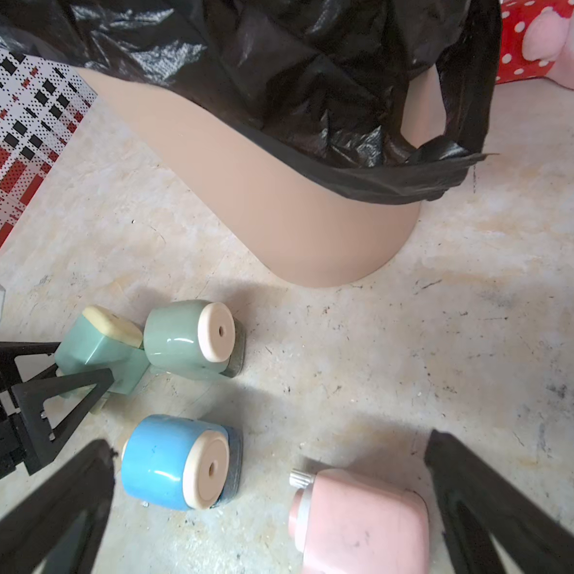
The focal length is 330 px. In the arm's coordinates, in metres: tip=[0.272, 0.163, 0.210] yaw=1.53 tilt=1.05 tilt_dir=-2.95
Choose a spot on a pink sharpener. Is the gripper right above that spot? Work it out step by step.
Pink sharpener: pixel (358, 521)
Spot straight below the gripper: (346, 478)
Gap right in the picture ≈ 0.005 m
Gap up in the picture ≈ -0.020 m
Picture right, in the arm's axes = (cos(yaw), sin(yaw)) = (cos(1.53), sin(1.53)) = (0.041, 0.999)
Picture up, in the arm's axes = (-sin(yaw), cos(yaw)) = (-0.999, 0.041)
Move = gap right · picture right + gap up · picture up = 0.005 · (0.041, 0.999) + (-0.020) · (-0.999, 0.041) = (0.020, 0.004) m
Goal = tip + move = (0.272, 0.163) + (0.020, 0.004) = (0.292, 0.167) m
Distance to move = √(0.020² + 0.004²) = 0.02040 m
Lined up (within 0.02 m)? 0.02040 ≥ 0.02, so no
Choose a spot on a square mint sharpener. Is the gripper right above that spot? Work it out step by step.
Square mint sharpener: pixel (96, 343)
Spot straight below the gripper: (346, 478)
Gap right in the picture ≈ -0.229 m
Gap up in the picture ≈ 0.106 m
Picture right, in the arm's axes = (cos(yaw), sin(yaw)) = (cos(1.53), sin(1.53)) = (0.041, 0.999)
Picture up, in the arm's axes = (-sin(yaw), cos(yaw)) = (-0.999, 0.041)
Move = gap right · picture right + gap up · picture up = -0.229 · (0.041, 0.999) + 0.106 · (-0.999, 0.041) = (-0.115, -0.224) m
Goal = tip + move = (0.272, 0.163) + (-0.115, -0.224) = (0.157, -0.061) m
Distance to move = √((-0.115)² + (-0.224)²) = 0.252 m
Lined up (within 0.02 m)? 0.252 ≥ 0.02, so no
